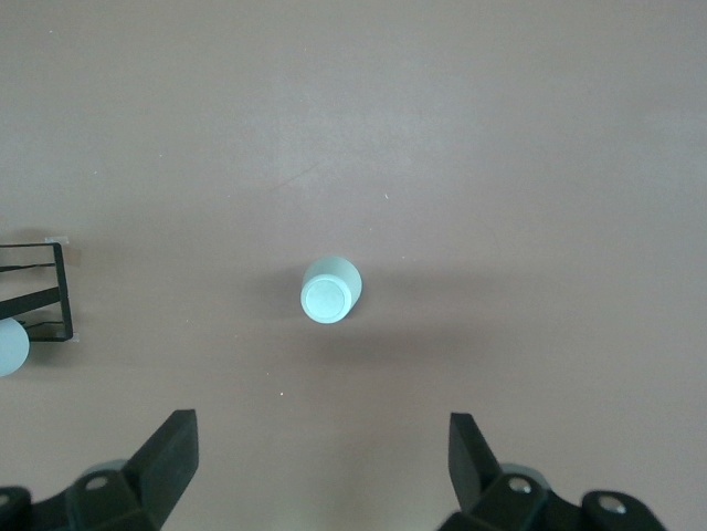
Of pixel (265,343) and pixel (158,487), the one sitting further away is pixel (265,343).
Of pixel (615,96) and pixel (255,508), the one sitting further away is pixel (255,508).
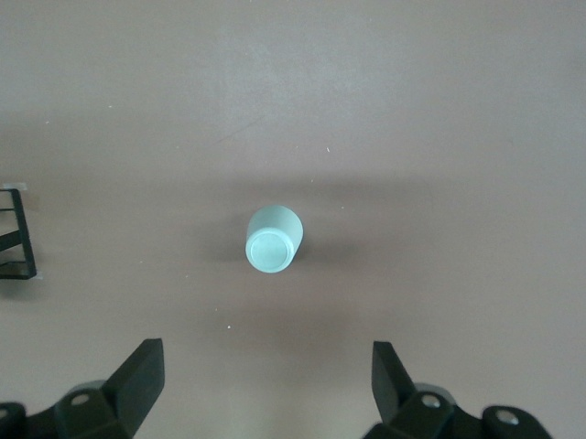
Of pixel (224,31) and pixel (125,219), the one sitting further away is pixel (125,219).
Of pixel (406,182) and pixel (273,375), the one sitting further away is pixel (273,375).
